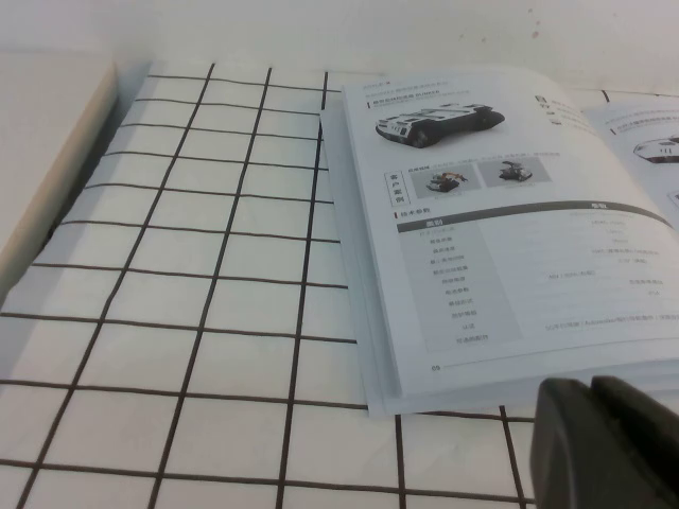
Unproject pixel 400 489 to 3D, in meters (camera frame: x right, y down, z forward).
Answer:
(0.028, 0.097, 0.274)

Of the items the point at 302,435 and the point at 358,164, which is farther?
the point at 358,164

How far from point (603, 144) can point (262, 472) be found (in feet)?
1.09

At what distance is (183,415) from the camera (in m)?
0.29

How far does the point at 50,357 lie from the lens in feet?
1.02

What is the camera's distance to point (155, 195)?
416mm

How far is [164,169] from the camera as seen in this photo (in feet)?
1.44

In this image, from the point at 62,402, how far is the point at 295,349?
0.362 feet

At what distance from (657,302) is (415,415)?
140mm

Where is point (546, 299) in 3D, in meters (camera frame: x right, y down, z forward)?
(0.108, 0.019, 0.330)

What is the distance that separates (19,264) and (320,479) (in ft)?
0.69

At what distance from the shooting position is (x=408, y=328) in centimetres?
33.0

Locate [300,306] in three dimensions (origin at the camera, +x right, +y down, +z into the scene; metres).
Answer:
(-0.019, 0.024, 0.350)

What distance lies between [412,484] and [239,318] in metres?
0.12

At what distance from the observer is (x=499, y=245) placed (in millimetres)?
362

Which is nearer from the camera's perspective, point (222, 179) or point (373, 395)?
point (373, 395)

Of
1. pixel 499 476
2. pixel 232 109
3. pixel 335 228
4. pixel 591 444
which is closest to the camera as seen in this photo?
pixel 591 444

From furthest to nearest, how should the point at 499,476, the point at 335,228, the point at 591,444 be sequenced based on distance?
1. the point at 335,228
2. the point at 499,476
3. the point at 591,444

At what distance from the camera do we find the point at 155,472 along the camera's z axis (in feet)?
0.89

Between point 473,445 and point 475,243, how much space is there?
121 millimetres

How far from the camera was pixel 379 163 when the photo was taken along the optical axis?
0.44 m

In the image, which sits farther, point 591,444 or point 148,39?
point 148,39

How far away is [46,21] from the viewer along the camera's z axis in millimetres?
538
